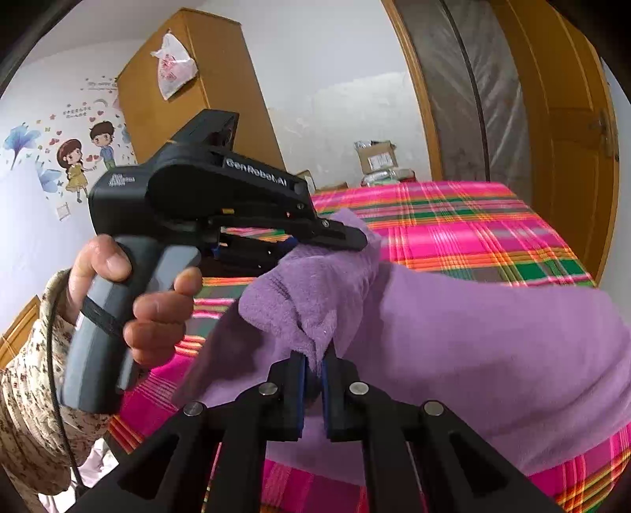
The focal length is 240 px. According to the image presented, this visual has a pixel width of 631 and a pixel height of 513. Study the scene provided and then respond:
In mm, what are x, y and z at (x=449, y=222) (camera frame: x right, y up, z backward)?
(226, 91, -353)

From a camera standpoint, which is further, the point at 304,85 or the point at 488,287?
the point at 304,85

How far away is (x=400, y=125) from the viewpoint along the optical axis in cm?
114.9

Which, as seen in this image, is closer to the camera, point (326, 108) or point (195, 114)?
point (195, 114)

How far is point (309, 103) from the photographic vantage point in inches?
49.02

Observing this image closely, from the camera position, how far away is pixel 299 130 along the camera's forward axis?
1.384 meters

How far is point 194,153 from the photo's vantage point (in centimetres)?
9.5

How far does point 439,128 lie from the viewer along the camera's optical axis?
4.097 feet

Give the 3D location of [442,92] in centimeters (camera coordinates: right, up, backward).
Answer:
(85.2, 122.2, -108.4)

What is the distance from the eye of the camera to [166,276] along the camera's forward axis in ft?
0.367

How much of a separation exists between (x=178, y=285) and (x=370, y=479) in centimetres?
11.9

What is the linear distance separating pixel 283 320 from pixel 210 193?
0.074 meters

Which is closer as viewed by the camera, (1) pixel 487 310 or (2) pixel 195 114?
(1) pixel 487 310

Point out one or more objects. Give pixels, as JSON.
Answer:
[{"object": "flowered sleeve", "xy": [28, 399]}]

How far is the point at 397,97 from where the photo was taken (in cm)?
105.0

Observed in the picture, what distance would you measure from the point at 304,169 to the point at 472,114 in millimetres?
1269

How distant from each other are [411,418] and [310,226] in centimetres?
11.9

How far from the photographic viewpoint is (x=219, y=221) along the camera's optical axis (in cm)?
12.7
